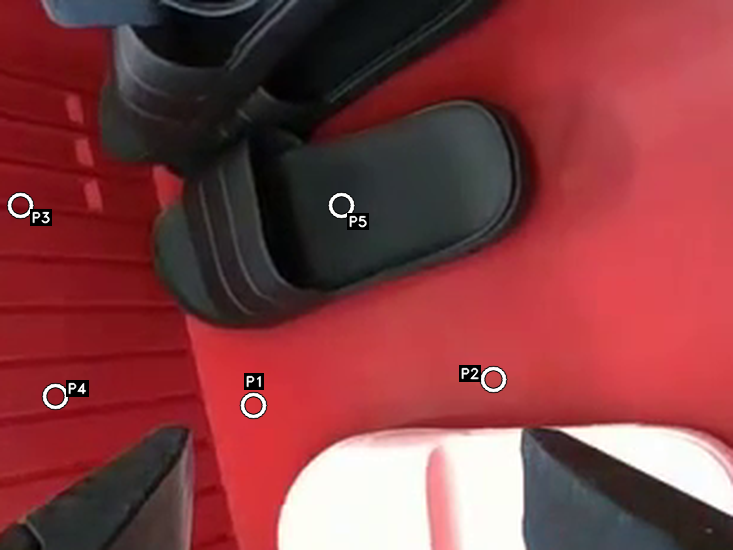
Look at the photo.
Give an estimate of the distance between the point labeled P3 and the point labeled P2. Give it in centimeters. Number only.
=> 28.9
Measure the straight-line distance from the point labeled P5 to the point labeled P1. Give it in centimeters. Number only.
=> 14.4
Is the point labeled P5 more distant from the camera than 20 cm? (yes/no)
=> yes
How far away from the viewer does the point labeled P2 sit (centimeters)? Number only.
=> 41.3
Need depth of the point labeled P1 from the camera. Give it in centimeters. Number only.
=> 49.0
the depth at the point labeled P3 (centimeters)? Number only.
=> 44.1
